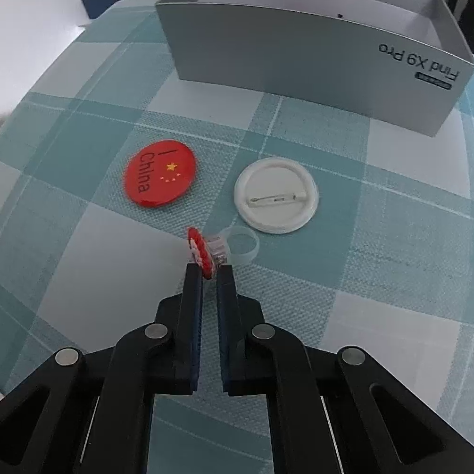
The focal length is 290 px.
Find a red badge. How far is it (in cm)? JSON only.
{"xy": [163, 169], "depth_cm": 15.6}
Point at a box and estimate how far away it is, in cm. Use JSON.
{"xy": [370, 43], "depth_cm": 11.4}
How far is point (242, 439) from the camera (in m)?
0.096
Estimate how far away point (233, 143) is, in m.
0.165
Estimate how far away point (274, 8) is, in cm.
12.0
